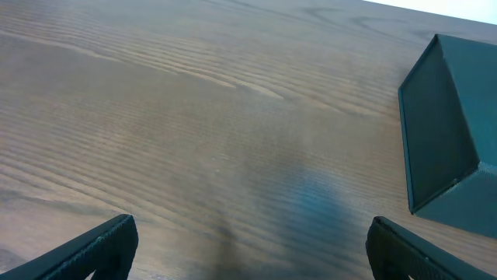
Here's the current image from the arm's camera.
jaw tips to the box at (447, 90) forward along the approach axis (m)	0.153
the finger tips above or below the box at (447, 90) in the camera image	below
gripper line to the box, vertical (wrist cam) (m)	0.013 up
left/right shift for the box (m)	0.180 to the right
